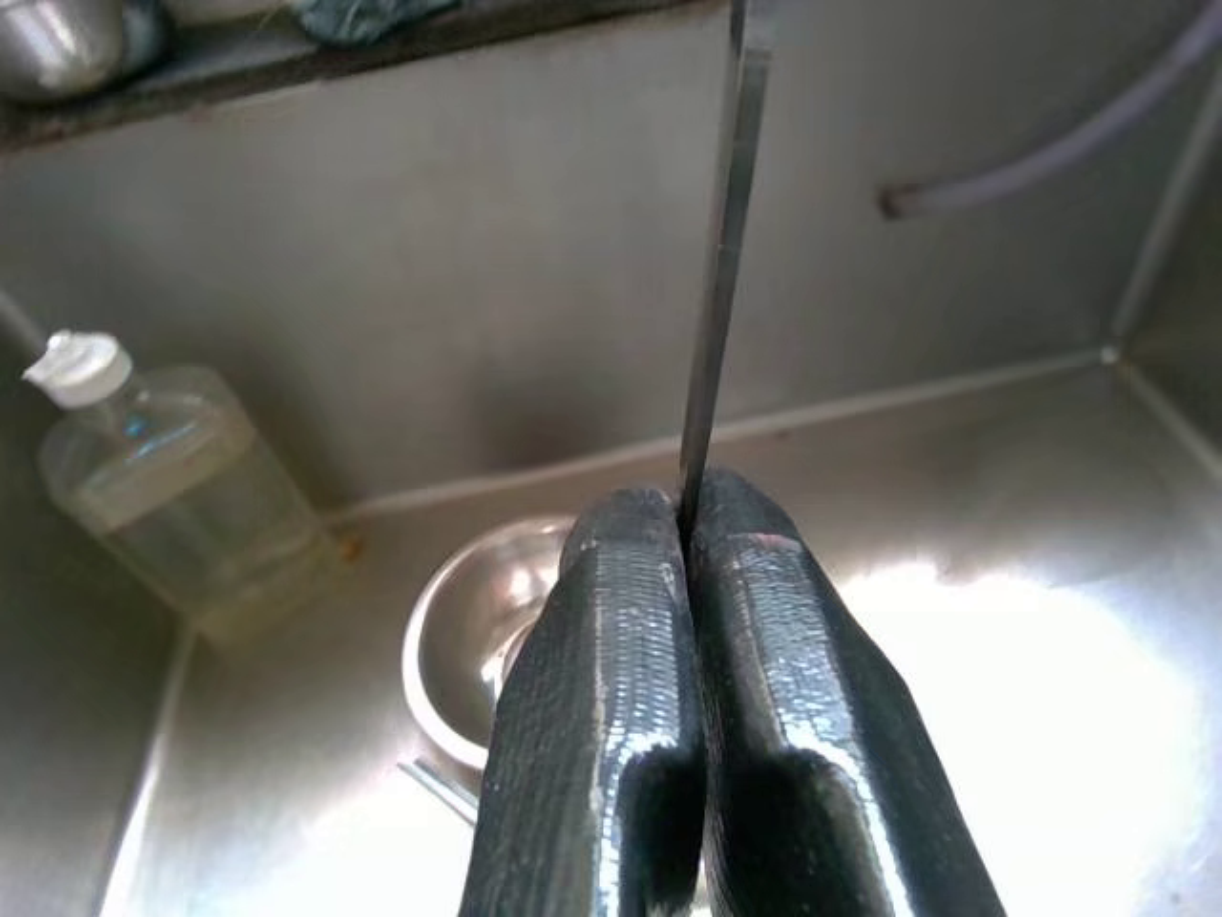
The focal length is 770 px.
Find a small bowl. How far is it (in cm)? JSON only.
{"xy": [478, 610], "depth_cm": 34.4}
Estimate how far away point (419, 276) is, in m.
0.33
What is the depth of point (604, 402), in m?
0.39
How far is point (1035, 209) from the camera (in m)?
0.35
